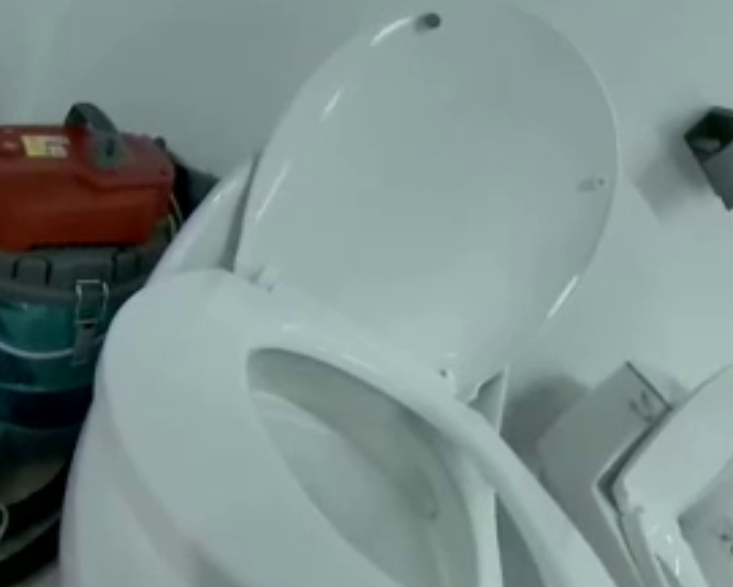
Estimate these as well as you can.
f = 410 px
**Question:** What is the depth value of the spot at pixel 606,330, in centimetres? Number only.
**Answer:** 91

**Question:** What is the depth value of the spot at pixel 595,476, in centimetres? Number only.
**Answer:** 69

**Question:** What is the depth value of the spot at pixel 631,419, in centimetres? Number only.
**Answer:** 70

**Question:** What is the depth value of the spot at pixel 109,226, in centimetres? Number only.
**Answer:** 47

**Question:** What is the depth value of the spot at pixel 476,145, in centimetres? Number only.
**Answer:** 45

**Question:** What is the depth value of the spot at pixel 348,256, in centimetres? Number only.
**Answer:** 46

